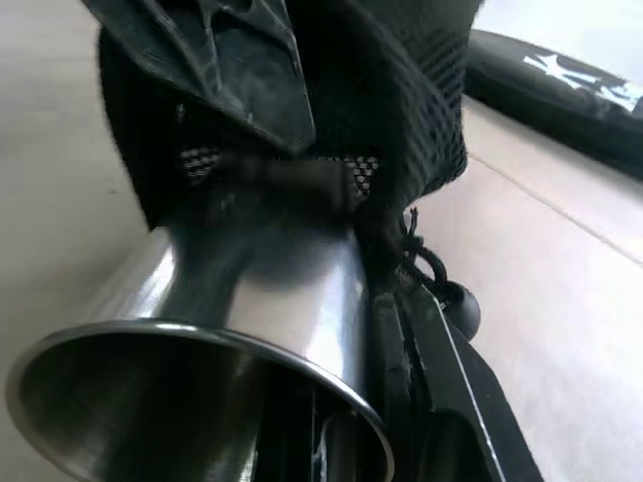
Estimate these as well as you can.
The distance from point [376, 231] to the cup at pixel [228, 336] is 41 mm.
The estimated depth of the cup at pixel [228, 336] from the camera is 54 mm.
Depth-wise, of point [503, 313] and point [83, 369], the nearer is point [83, 369].
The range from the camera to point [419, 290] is 77 mm.
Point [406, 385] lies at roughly 62 mm from the camera.
